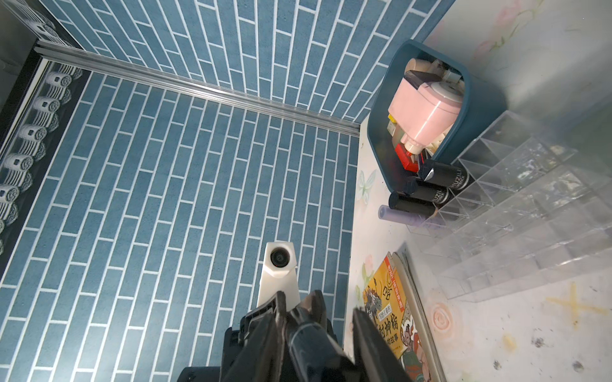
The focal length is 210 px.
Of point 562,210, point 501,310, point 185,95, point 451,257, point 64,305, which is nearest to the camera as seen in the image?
point 562,210

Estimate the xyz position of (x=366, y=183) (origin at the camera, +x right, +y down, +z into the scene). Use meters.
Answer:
(0.151, -0.036, 0.568)

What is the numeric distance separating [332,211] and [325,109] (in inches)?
12.35

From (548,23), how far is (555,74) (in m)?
0.057

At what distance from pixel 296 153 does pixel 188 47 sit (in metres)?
0.393

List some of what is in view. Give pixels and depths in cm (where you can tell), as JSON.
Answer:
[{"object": "lipstick", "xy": [308, 337]}, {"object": "organizer", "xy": [530, 198]}, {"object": "yellow picture book", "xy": [390, 304], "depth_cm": 35.4}]

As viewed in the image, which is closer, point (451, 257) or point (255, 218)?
point (451, 257)

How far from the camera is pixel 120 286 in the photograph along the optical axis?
555 mm

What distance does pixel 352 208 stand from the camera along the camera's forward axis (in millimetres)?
703

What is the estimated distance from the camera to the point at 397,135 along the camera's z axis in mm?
400

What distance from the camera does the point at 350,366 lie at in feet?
0.258

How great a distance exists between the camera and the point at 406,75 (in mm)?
289

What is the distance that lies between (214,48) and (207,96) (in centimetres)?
17.7

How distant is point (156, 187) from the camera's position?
0.620 metres

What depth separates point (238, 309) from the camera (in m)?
0.584

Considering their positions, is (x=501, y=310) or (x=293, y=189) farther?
(x=293, y=189)

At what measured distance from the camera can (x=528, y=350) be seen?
183 mm

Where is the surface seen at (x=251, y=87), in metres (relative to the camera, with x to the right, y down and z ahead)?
(-0.178, -0.321, 0.670)
